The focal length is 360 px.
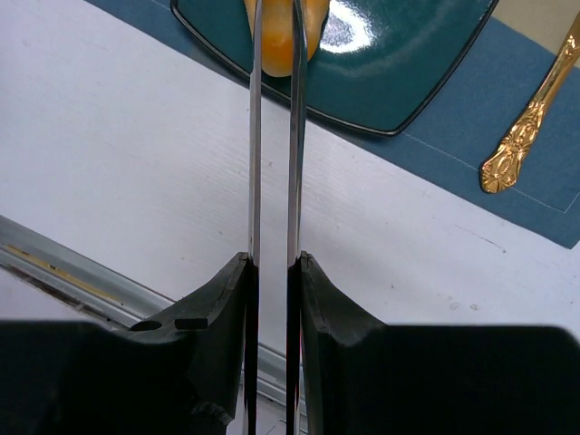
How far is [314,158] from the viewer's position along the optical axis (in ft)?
0.845

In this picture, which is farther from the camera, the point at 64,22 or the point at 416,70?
the point at 64,22

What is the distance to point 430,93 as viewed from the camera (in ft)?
0.738

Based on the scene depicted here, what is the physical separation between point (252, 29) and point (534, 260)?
25.4cm

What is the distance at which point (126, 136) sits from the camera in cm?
26.5

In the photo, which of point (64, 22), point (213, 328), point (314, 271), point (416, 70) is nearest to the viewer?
point (213, 328)

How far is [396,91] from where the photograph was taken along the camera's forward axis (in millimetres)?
228

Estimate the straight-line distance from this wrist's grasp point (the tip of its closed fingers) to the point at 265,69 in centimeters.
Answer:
13.1

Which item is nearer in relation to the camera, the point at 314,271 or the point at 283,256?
the point at 314,271

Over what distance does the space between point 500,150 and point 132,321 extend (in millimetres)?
315

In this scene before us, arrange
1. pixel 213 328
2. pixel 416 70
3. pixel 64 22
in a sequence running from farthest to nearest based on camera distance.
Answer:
pixel 64 22 → pixel 416 70 → pixel 213 328

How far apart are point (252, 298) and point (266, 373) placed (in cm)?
18.6

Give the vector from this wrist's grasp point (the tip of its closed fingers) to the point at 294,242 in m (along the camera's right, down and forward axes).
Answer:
(0.010, -0.002, 0.119)

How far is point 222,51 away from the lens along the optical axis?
229 mm

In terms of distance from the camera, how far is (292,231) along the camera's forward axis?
0.267 meters

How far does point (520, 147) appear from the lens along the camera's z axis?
243 mm

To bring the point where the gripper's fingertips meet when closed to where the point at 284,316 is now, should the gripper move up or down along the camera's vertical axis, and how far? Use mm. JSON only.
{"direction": "down", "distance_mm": 59}

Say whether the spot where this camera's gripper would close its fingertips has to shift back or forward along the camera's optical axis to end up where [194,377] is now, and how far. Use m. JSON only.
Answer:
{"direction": "back", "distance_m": 0.085}

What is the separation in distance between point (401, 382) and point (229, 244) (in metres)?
0.253

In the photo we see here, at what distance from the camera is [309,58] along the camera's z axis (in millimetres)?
224

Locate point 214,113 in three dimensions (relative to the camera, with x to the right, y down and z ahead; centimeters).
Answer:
(-5.5, -7.9, 25.6)

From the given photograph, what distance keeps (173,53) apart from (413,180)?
0.636 ft

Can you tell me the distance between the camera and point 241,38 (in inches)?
8.86

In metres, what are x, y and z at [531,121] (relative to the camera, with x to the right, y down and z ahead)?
(0.164, -0.069, 0.239)

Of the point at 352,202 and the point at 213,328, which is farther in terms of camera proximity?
the point at 352,202

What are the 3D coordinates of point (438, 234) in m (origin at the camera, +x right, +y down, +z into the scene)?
(0.110, 0.008, 0.263)

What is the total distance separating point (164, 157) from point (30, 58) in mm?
120
